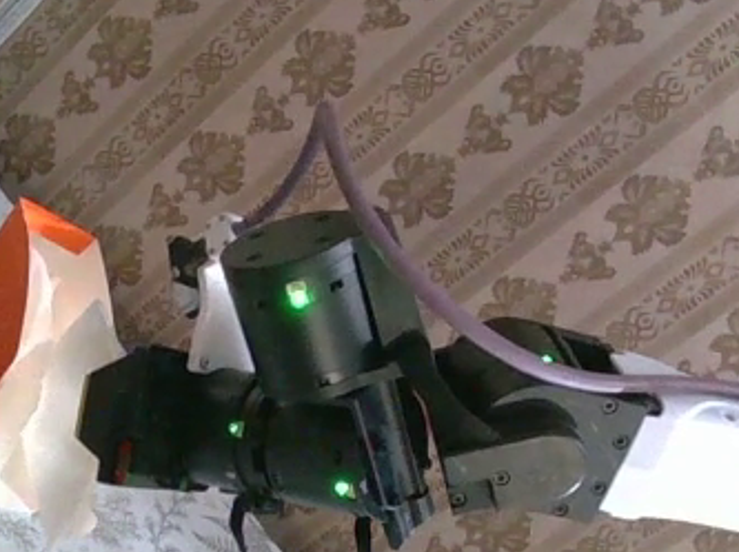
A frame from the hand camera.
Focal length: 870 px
**distance from camera to the spot at pixel 322,391?**
Depth: 328 mm.

**So how far away from us is the spot at pixel 575,158 in this picture?**
Around 758 mm.

**Tell me the distance from the viewpoint to the spot at pixel 464,260.**
Estimated at 778 mm.

**For the spot at pixel 480,377 and the spot at pixel 560,191, which is farther from the camera?**
Probably the spot at pixel 560,191.

**How far is the spot at pixel 529,236 located from the spot at pixel 560,191?**
They're about 45 mm apart.

**how far away is the spot at pixel 529,236 from the camera in this shot**
Depth: 767 mm.

**What depth would a depth sensor at the camera report for the spot at pixel 114,109?**
829 mm or so.

